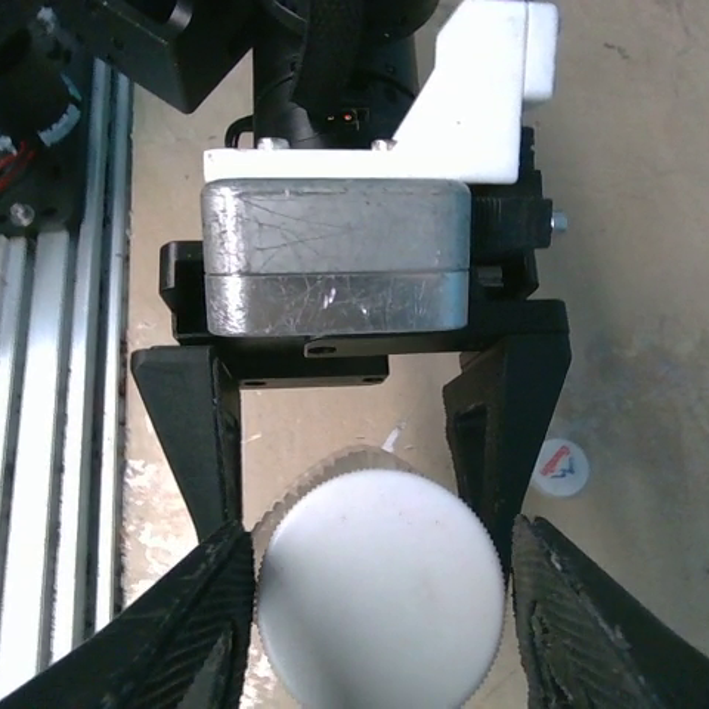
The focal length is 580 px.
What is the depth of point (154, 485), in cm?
33.3
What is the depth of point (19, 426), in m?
0.354
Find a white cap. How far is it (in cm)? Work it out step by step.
Location: (383, 594)
Edge pixels: (259, 589), (504, 589)
Span in pixels = 504 − 259 = 245 px
True span ≈ 3.7 cm
Distance = focal length × true span ÷ span in pixels = 580 × 3.7 ÷ 245 = 8.8 cm
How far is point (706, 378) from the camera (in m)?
0.340
